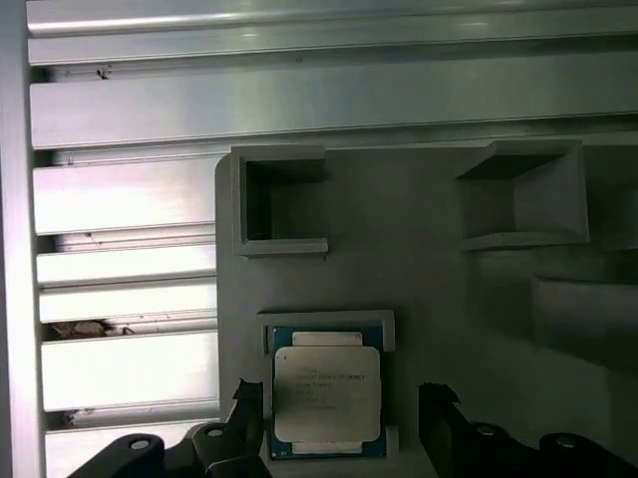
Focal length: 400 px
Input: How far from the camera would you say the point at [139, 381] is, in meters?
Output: 0.177
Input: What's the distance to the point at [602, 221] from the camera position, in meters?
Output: 0.178
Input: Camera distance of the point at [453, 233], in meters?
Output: 0.176
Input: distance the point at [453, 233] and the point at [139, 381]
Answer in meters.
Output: 0.156
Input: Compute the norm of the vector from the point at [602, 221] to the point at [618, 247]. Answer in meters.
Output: 0.013
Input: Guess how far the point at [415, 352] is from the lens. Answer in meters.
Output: 0.175
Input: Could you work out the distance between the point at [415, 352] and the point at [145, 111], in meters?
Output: 0.165
